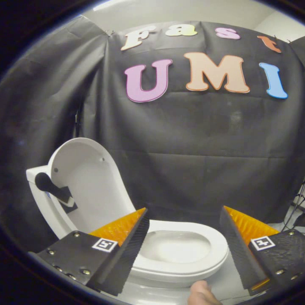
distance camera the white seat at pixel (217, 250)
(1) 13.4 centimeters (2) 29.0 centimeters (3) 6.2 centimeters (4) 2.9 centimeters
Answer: (2) 29.0 centimeters
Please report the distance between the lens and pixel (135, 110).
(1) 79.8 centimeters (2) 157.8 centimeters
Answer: (1) 79.8 centimeters
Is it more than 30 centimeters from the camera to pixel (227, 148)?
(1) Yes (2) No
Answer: (1) Yes
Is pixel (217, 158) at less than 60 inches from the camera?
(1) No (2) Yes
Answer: (2) Yes
